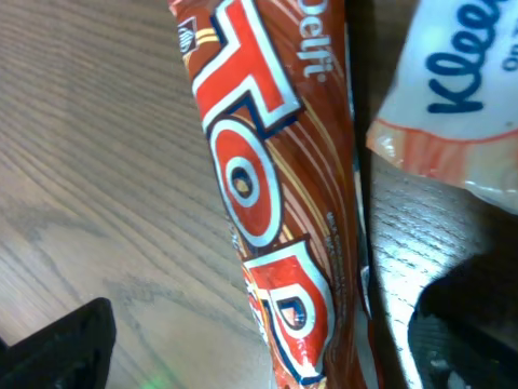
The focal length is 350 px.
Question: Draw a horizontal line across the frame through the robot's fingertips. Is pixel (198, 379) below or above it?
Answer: In the frame, pixel (198, 379) is below the robot's fingertips.

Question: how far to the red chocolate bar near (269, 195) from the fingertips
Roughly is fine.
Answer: Close to 4 centimetres.

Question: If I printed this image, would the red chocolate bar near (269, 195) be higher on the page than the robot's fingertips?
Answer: Yes.

